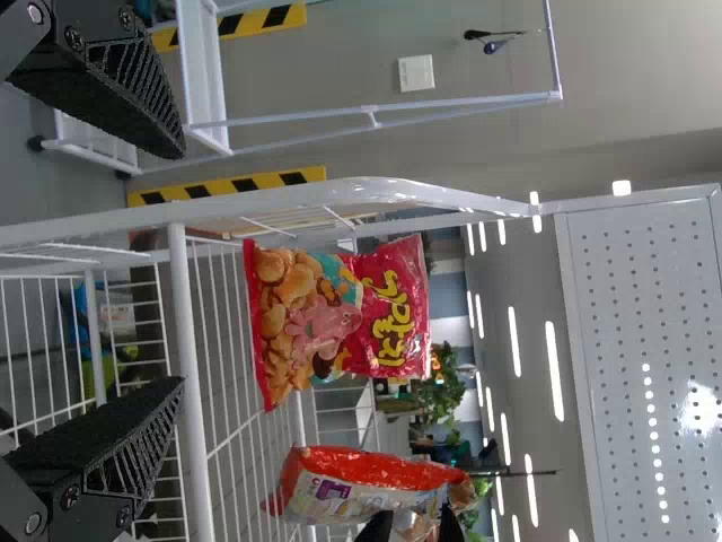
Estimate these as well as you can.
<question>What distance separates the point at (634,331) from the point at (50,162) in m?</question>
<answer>1.58 m</answer>
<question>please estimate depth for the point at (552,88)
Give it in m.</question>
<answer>Estimated at 1.50 m.</answer>
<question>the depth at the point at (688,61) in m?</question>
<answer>Looks like 1.44 m.</answer>
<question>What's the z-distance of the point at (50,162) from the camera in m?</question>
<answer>That's 1.35 m.</answer>
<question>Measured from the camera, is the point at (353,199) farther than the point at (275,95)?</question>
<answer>No.</answer>
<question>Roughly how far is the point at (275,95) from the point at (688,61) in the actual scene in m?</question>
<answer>Approximately 1.41 m.</answer>
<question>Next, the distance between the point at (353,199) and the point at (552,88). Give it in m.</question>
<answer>The distance is about 1.47 m.</answer>
